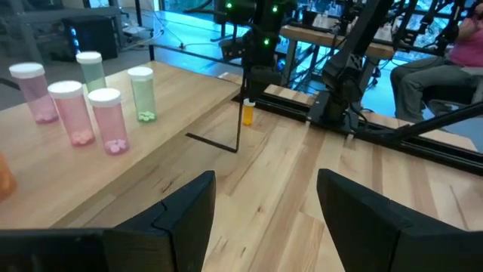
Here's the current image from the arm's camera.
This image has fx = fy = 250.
Could a parallel gripper set to 0.5 inches close around the pink medicine bottle located at (104, 97)? no
distance the pale green medicine bottle located at (139, 74) and the white cap located at (27, 70)
(Unit: inches) 4
What is the distance between the camera and the pale green medicine bottle located at (139, 74)? (Unit: inches) 11
From the camera, how far is the pink medicine bottle located at (104, 97)? (Unit: inches) 8
